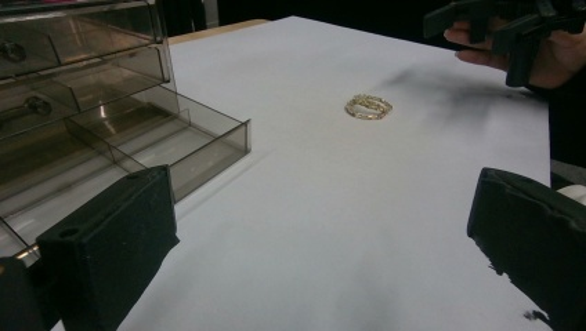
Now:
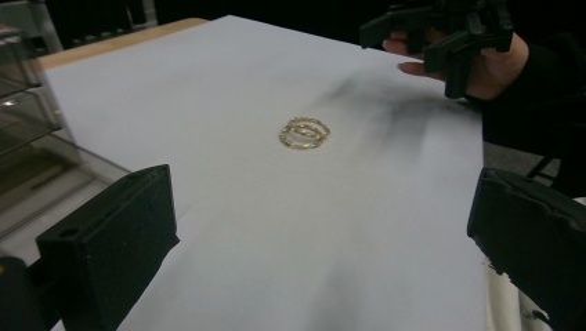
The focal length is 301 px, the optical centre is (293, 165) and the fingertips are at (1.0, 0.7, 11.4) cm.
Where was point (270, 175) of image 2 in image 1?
[338, 136]
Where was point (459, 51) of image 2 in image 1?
[528, 33]
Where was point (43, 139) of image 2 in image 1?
[152, 92]
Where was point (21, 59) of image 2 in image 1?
[154, 19]
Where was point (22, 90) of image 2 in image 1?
[147, 45]
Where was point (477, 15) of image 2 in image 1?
[547, 0]
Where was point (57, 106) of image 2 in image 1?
[170, 62]
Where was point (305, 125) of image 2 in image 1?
[368, 101]
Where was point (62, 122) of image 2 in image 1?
[171, 76]
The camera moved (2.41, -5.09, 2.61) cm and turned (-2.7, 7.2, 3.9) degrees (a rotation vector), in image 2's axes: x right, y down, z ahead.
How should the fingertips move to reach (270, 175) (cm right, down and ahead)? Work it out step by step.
In image 1: (338, 136)
Lens distortion: small
With the camera's turn undone = (338, 136) rotated by (2.7, -7.2, -3.9) degrees = (297, 120)
Disparity in y = 120 - 175 = -55 px
Pixels from centre = 120 - 165 = -45 px
Depth = (focal length * move down - pixels from centre * move ahead) / disparity = (301 * (-5.09) - (-45) * 2.61) / (-55) = (-1532.09 - (-117.45)) / (-55) = -1414.64 / (-55) = 25.7 cm
Right of the camera = (x - centre x) * depth / focal length = (270 - 293) * 25.7 / 301 = -2.0 cm
Down from the camera = (y - centre y) * depth / focal length = (175 - 165) * 25.7 / 301 = 0.9 cm
Offset = (right, down, depth) - fingertips = (-2.0, 0.9, 25.7) - (1.0, 0.7, 11.4) = (-3.0, 0.2, 14.3) cm
Between the fingers? no
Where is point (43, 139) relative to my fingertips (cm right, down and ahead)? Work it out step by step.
In image 1: (152, 92)
Lens distortion: small
With the camera's turn undone = (152, 92) rotated by (2.7, -7.2, -3.9) degrees = (95, 83)
Disparity in y = 83 - 139 = -56 px
Pixels from centre = 83 - 165 = -82 px
Depth = (focal length * move down - pixels from centre * move ahead) / disparity = (301 * (-5.09) - (-82) * 2.61) / (-56) = (-1532.09 - (-214.02)) / (-56) = -1318.07 / (-56) = 23.5 cm
Right of the camera ~ -19.7 cm
Down from the camera ~ -2.1 cm
Offset = (right, down, depth) - fingertips = (-19.7, -2.1, 23.5) - (1.0, 0.7, 11.4) = (-20.7, -2.8, 12.1) cm
Between the fingers? no
